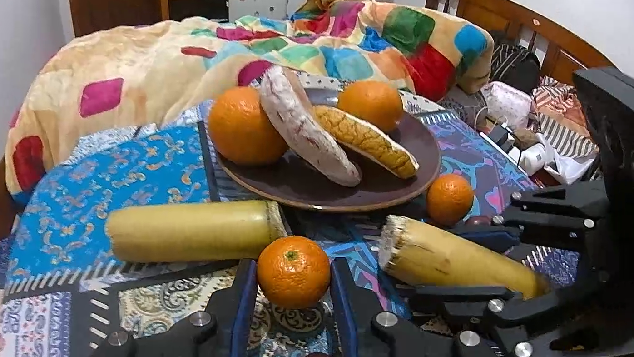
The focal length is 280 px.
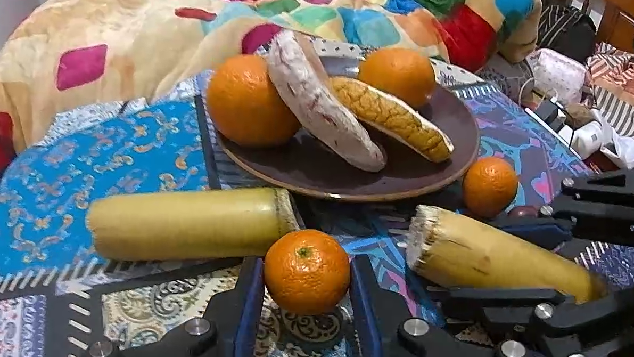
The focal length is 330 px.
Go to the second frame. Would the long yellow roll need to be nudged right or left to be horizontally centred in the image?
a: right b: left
a
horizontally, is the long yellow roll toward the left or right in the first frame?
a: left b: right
a
